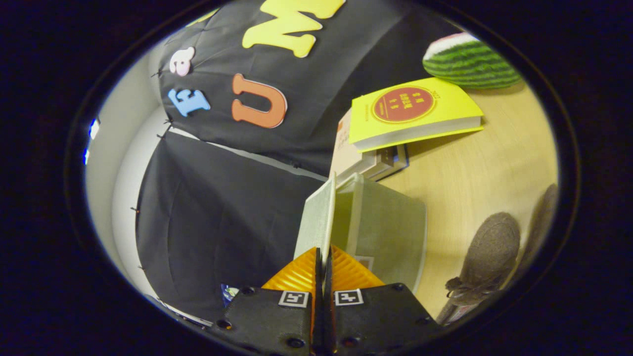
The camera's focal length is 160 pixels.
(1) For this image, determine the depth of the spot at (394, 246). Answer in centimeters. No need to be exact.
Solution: Close to 18 centimeters.
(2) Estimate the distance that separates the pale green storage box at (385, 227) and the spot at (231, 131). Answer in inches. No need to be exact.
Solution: Best guess: 39 inches.
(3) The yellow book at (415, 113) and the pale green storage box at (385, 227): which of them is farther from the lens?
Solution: The yellow book, by depth.
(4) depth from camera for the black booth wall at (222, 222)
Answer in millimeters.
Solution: 749 millimeters.
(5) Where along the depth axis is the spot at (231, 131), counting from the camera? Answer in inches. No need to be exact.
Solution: 32 inches or so.
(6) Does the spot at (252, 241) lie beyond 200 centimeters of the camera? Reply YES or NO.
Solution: NO
